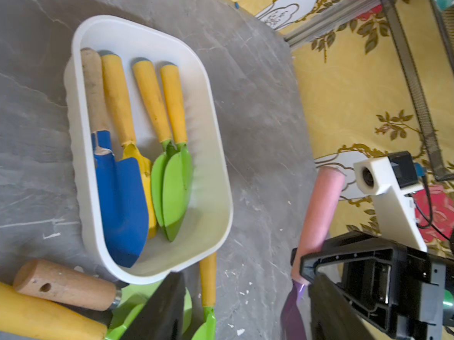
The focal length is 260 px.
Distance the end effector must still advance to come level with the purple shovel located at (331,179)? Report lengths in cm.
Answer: 13.6 centimetres
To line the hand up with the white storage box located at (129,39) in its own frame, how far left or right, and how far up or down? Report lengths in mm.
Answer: 127 millimetres to the left, 54 millimetres up
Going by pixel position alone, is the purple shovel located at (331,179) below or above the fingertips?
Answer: above
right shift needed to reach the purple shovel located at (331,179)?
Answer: yes
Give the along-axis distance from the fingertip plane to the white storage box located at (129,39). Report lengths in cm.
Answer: 24.6 centimetres
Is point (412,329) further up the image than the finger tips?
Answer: no
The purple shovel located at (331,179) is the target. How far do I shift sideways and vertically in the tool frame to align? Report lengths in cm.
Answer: 8.4 centimetres to the right, 4.9 centimetres down
